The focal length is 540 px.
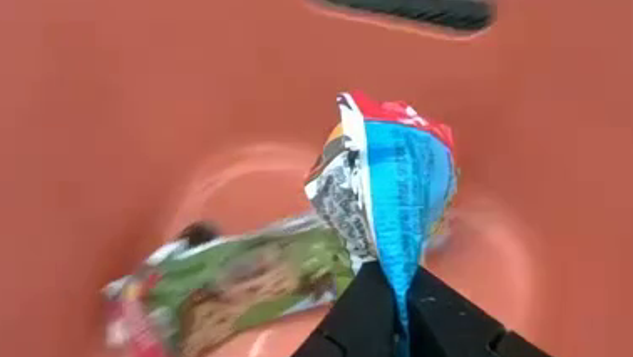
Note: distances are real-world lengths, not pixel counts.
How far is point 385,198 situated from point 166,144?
0.446 ft

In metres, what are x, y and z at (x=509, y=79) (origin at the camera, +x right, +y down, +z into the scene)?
(0.060, -0.030, 0.165)

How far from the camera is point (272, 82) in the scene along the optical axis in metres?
0.207

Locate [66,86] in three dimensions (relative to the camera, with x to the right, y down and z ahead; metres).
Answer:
(-0.074, -0.027, 0.162)

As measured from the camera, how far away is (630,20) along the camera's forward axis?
0.432 feet

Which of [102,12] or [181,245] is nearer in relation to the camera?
[102,12]

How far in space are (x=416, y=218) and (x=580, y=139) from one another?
0.093 m

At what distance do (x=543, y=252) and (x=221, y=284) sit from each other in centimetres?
12.2

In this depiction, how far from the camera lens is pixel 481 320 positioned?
3.04 inches

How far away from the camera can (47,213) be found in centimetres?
16.8

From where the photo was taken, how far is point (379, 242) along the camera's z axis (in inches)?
3.81

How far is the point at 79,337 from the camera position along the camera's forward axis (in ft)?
0.634

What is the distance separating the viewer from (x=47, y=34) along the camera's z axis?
15.2 centimetres

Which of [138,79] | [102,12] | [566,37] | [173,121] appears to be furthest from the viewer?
[173,121]

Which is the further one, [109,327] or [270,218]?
[270,218]

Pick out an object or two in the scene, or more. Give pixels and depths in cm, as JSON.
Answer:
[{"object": "green-wrapped bar", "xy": [238, 284], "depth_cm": 19.9}, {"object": "orange bin", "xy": [52, 86], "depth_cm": 15.8}, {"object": "blue-and-white bar", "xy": [385, 188], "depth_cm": 9.9}]

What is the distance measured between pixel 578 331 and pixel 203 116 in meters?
0.158

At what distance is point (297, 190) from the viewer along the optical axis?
0.231 metres
